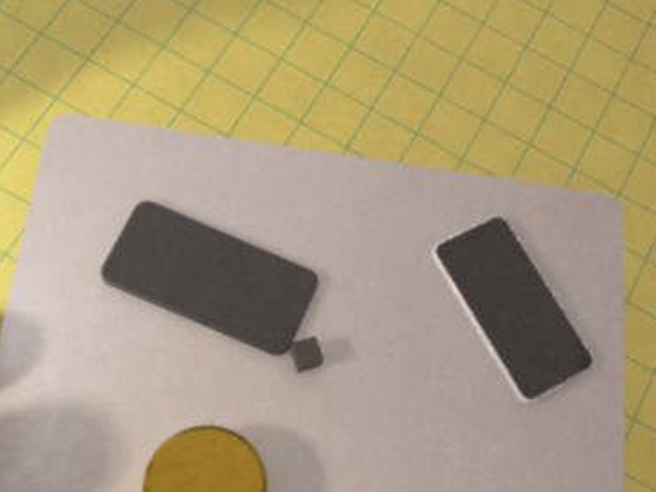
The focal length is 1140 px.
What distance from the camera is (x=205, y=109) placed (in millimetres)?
946

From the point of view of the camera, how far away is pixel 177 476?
2.607ft

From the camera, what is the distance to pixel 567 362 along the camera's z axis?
887 millimetres

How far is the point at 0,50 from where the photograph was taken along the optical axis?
3.100 feet

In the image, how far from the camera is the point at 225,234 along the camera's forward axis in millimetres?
896

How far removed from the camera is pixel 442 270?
0.907 metres
